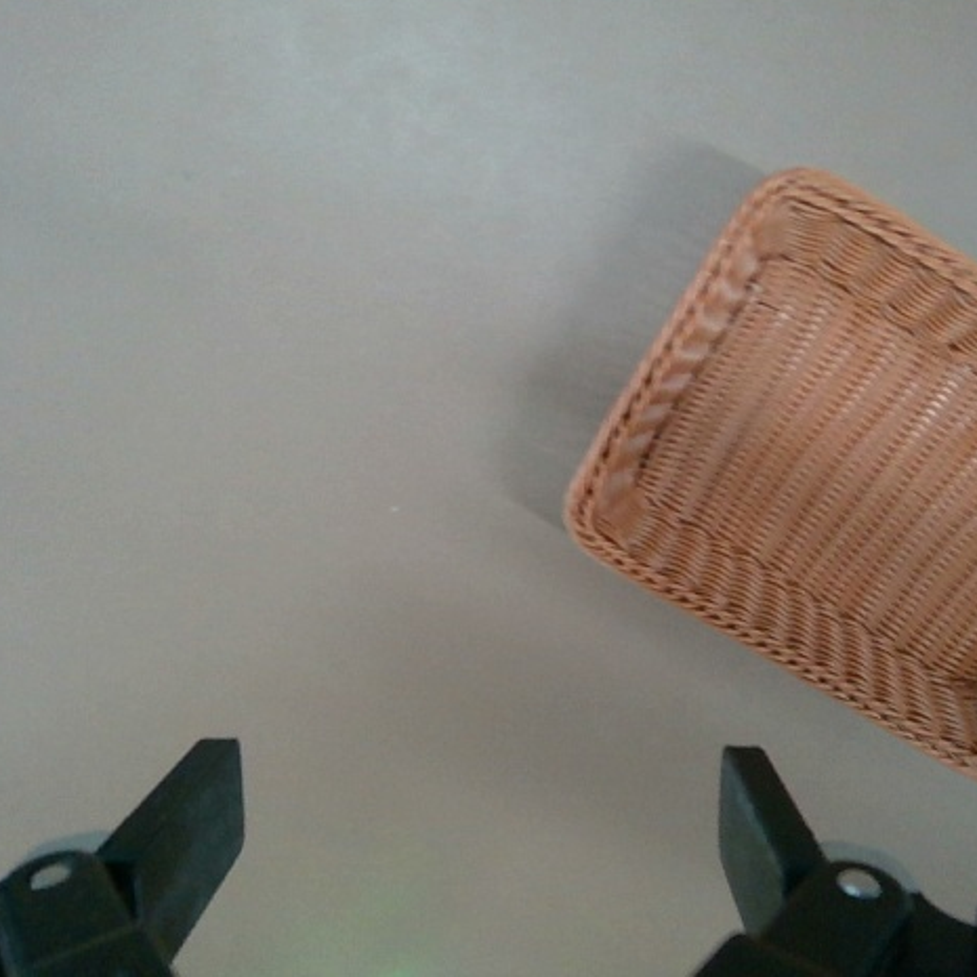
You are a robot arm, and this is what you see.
<question>Compute the distance along the gripper's forward axis from the finger tips to the brown basket at pixel 675,366.
A: 59.4 centimetres B: 16.1 centimetres C: 30.9 centimetres</question>
<answer>C</answer>
<question>How far left/right must the TCP travel to sit in line with the brown basket at pixel 675,366?
A: 9.0 centimetres left B: 9.0 centimetres right</question>
<answer>B</answer>
<question>wrist camera vertical offset from the gripper axis to the brown basket at pixel 675,366
A: 10.1 centimetres down B: 10.1 centimetres up</question>
<answer>B</answer>
